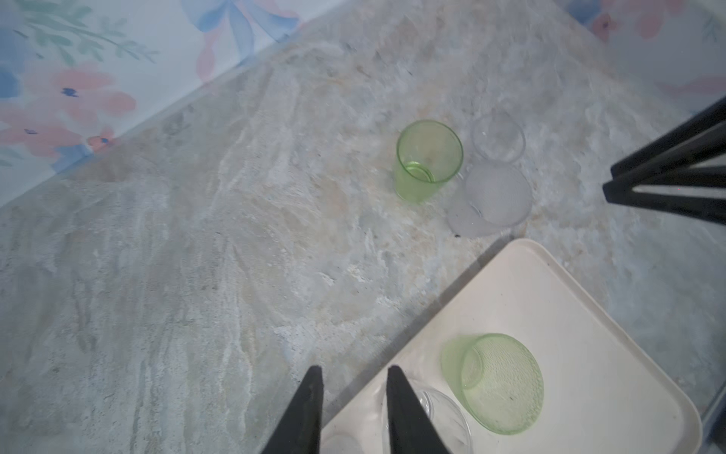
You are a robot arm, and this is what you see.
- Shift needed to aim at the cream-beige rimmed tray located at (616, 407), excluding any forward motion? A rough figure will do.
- Right 30 cm; down 21 cm
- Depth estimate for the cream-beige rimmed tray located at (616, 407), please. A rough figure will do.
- 29 cm
